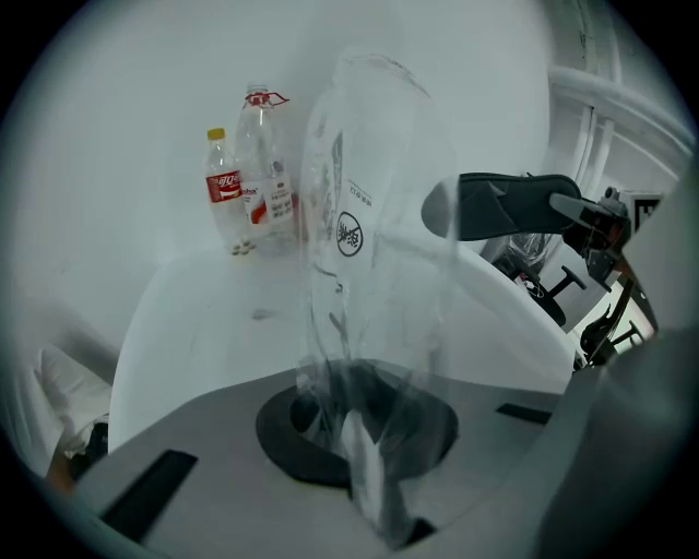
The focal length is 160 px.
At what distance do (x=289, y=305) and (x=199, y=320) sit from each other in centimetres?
14.5

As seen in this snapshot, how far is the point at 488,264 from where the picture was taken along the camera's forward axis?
359 millimetres

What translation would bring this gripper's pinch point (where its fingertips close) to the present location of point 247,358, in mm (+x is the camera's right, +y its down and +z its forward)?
(-129, 41, 56)

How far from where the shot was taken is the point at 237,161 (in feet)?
0.723

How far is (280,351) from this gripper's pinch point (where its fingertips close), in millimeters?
119

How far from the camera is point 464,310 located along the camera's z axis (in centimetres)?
24.4

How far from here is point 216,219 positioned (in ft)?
0.887

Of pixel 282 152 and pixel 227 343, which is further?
pixel 282 152

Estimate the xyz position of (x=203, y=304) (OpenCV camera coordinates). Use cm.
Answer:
(-23.7, 4.1, 21.5)

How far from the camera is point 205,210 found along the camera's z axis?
259 mm

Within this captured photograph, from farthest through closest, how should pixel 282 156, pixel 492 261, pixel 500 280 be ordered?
pixel 492 261 > pixel 500 280 > pixel 282 156

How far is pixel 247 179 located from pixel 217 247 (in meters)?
0.180

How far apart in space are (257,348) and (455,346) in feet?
0.855

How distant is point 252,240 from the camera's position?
12.27 inches

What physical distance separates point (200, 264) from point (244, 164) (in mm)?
225

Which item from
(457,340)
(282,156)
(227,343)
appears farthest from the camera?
(282,156)

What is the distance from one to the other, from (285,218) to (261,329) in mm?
200

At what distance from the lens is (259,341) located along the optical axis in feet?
0.607

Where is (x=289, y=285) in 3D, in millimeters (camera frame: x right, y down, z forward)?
(-99, 11, 262)

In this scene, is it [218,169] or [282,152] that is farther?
[282,152]

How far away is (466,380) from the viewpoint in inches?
6.34

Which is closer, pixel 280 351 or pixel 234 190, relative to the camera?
pixel 280 351

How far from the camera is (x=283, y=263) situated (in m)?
0.304

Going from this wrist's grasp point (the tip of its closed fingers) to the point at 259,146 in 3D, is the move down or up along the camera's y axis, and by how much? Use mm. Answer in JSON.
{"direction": "up", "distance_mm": 288}

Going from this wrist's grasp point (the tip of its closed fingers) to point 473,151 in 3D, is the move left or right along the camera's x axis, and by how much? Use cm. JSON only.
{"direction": "right", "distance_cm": 44.7}

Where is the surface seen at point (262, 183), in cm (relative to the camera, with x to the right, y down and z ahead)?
(-14.2, -15.4, 22.8)

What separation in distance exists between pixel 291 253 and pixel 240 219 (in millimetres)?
120
